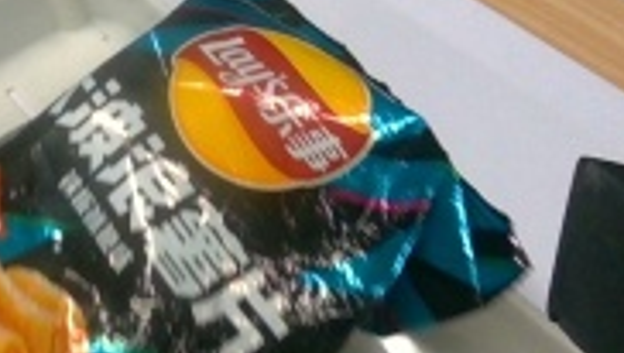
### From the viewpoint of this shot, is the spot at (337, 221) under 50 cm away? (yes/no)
yes

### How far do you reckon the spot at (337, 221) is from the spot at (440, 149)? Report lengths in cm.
3.5 cm

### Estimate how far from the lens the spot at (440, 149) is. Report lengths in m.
0.211 m

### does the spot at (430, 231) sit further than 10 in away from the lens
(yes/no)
no

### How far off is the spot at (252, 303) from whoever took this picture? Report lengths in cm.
19.2 cm

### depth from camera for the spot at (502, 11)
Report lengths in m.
0.409 m

